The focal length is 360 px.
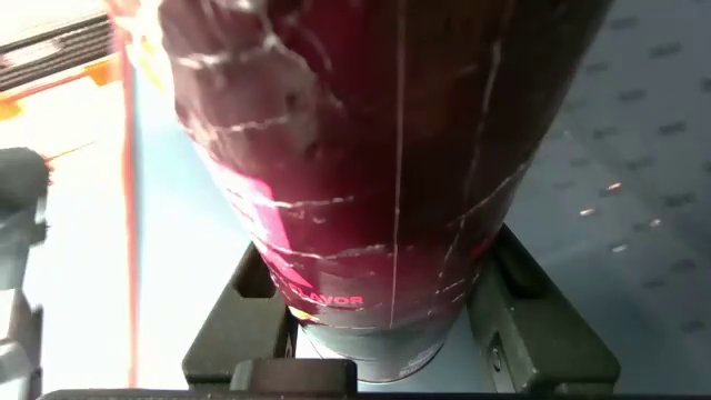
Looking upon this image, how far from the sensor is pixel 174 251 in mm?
265

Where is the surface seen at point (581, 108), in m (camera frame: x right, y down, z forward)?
(0.136, -0.054, 0.215)

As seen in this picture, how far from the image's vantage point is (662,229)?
0.646ft

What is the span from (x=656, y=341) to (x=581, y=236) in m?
0.07

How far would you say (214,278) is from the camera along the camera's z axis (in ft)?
0.82

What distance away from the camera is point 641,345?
0.698 ft

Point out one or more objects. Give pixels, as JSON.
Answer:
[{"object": "maroon tube", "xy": [378, 145]}]

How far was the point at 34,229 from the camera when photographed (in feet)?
1.29

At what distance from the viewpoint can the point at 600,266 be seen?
23.9 cm

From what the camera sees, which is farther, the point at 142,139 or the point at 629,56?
the point at 142,139

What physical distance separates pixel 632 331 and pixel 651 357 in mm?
15

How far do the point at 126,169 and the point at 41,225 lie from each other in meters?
0.19

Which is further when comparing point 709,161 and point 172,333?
point 172,333

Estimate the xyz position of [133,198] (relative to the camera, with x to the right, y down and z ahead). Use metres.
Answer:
(-0.180, -0.001, 0.296)

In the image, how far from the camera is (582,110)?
214 mm

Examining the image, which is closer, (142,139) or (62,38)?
(142,139)

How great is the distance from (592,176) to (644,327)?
0.10 metres

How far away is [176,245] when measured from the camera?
0.879 ft
